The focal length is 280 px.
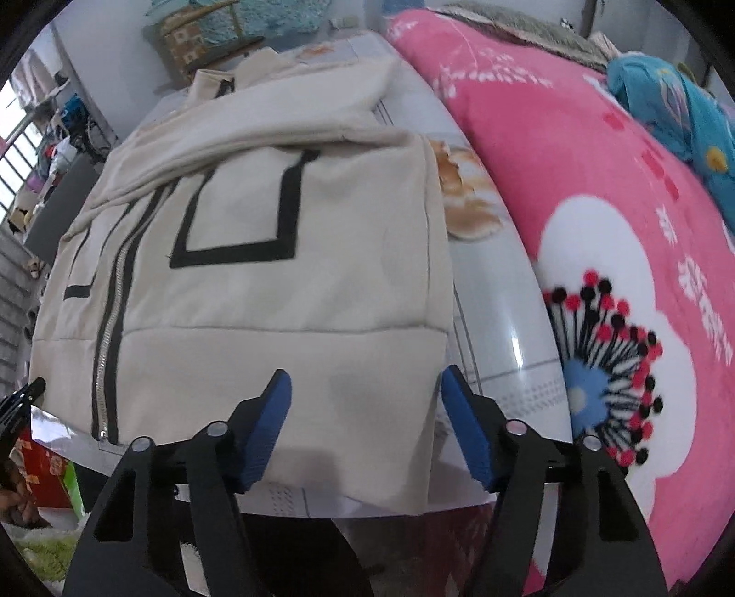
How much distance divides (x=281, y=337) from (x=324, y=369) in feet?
0.106

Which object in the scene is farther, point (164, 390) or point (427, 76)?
point (427, 76)

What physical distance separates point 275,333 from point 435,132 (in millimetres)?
207

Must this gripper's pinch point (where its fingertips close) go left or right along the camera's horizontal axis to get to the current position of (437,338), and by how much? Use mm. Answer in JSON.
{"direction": "right", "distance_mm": 35}

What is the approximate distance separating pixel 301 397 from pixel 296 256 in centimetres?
8.6

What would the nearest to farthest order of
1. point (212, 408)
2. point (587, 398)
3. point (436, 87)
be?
point (587, 398), point (212, 408), point (436, 87)

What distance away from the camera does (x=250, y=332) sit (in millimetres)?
158

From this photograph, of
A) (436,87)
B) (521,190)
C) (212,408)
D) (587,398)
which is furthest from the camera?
(436,87)

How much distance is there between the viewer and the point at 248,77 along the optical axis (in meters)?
0.308

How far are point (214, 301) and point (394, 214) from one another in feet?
0.439

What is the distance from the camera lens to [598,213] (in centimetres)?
13.8

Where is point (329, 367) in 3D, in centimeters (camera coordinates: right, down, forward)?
(-1.8, 3.3, 14.2)

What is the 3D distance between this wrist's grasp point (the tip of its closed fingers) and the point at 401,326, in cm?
3.4

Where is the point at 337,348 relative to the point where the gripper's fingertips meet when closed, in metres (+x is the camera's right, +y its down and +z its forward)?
(-0.015, -0.013, 0.016)

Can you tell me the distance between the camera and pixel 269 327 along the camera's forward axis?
0.160m

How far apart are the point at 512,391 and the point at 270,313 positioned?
0.466 feet

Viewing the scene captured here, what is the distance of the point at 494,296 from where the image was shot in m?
0.144

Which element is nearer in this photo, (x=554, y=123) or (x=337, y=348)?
(x=337, y=348)

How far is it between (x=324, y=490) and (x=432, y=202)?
0.176m

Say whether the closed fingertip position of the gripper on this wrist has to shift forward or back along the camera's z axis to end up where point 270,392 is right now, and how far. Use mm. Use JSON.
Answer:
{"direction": "back", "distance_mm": 36}

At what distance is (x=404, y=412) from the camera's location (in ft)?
0.411

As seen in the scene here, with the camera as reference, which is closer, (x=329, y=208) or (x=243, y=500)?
(x=243, y=500)

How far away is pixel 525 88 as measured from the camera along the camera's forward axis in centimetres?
21.3

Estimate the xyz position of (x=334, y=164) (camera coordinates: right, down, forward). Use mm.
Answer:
(-21, -96, 179)

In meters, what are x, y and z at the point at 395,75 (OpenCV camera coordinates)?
(0.040, -0.292, 0.273)

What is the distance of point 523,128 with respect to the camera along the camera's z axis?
0.603 feet

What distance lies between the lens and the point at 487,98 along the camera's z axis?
0.708ft
